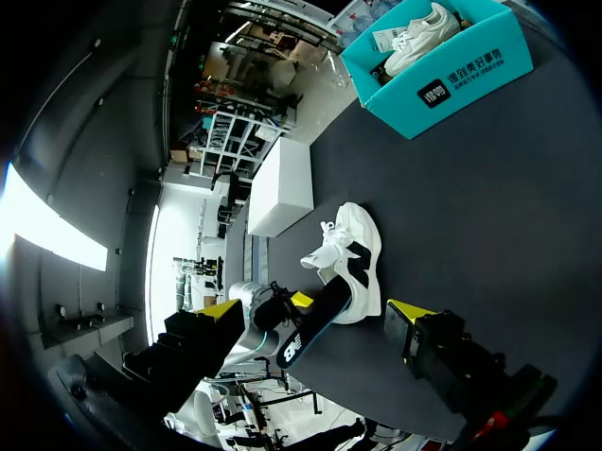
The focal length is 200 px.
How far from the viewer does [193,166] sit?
4482mm

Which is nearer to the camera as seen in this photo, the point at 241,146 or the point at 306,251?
the point at 306,251

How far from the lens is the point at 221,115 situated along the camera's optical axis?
2.891 m

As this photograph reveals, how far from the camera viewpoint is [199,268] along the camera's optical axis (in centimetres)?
165.1

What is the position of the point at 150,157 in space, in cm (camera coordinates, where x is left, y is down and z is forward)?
(369.3, -167.1, 362.7)

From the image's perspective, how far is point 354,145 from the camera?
555 mm

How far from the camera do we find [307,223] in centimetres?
74.1

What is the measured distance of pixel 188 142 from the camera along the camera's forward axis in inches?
130.90

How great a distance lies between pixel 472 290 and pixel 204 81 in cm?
397.4

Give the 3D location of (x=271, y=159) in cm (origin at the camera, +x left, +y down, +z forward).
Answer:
(12.6, -27.5, 79.0)

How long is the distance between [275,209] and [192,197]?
4.540 m

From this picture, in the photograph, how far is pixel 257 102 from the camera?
9.758 feet

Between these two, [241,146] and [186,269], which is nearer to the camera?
[186,269]

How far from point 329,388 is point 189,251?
14.490ft

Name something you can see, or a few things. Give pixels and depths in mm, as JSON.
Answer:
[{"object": "shoe", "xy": [356, 259], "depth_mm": 407}]

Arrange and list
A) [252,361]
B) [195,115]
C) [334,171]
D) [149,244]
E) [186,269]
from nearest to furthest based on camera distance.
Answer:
[334,171], [186,269], [252,361], [195,115], [149,244]

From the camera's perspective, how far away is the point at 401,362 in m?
0.307

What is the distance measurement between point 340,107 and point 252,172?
111.58 inches
